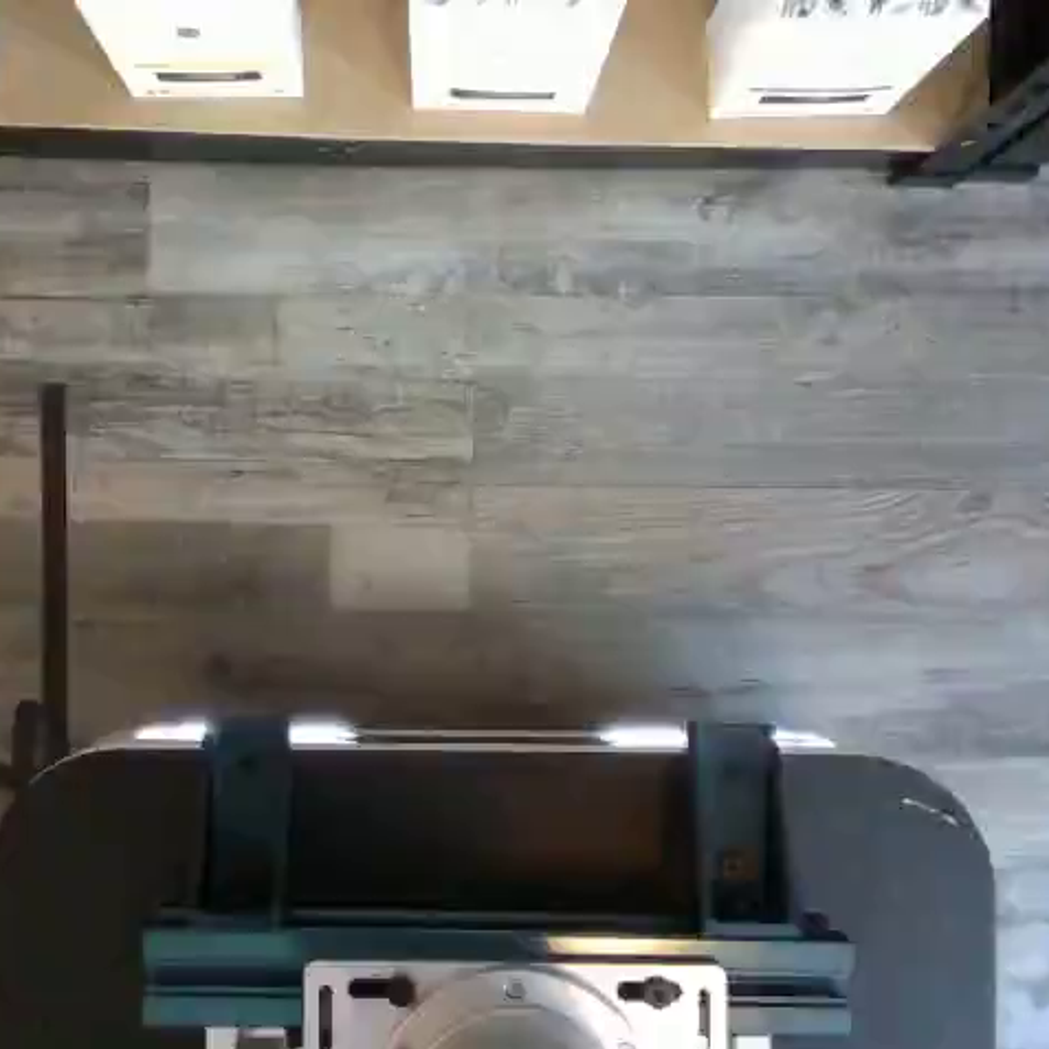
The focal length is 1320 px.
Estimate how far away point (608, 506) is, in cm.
99.2
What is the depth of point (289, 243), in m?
1.002
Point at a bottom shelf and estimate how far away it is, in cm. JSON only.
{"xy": [348, 106], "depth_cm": 93.1}
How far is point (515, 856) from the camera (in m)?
0.673
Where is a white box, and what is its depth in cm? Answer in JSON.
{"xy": [199, 45], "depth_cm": 83.6}
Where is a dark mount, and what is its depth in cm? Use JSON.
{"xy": [249, 825], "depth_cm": 66.0}
